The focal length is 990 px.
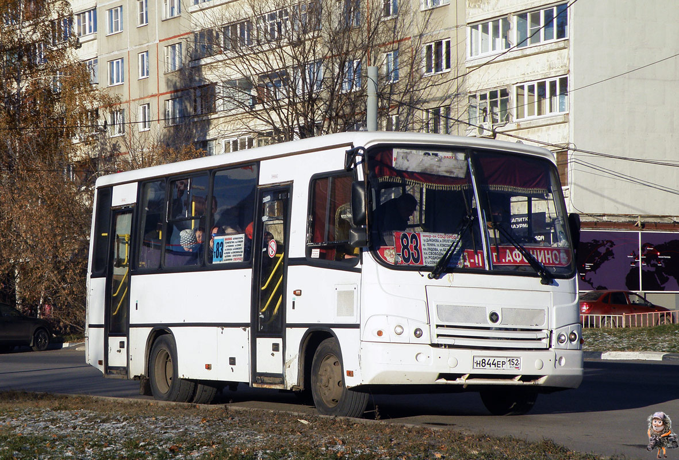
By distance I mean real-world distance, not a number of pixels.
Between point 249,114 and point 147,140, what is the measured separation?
49.9ft

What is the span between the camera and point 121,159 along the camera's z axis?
37.4 metres

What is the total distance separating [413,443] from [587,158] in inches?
1183

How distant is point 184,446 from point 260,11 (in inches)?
1015

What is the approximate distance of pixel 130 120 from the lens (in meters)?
51.8

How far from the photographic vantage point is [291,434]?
8.55 m

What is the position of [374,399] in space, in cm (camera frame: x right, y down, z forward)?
(49, 235, 1366)

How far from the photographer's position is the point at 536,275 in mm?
10484

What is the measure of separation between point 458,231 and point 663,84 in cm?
3069

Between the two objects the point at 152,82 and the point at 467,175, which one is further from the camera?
the point at 152,82

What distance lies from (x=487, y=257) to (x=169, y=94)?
42258 mm

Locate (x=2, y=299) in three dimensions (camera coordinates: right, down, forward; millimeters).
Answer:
(-12208, 2531, 35750)

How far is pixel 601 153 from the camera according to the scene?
36719 mm

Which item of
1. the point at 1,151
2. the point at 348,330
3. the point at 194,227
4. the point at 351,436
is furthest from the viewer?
the point at 1,151

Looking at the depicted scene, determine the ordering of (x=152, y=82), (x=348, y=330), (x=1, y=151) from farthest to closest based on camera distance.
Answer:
(x=152, y=82)
(x=1, y=151)
(x=348, y=330)

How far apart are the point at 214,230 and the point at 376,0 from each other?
67.0ft

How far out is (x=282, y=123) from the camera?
30.6m

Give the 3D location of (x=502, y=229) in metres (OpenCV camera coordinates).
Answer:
(1.73, -0.01, 10.45)

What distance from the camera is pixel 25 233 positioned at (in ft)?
106

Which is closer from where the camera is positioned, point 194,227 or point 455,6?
point 194,227

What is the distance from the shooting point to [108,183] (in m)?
15.4

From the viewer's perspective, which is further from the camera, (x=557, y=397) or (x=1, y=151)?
(x=1, y=151)

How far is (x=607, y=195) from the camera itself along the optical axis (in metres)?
37.4
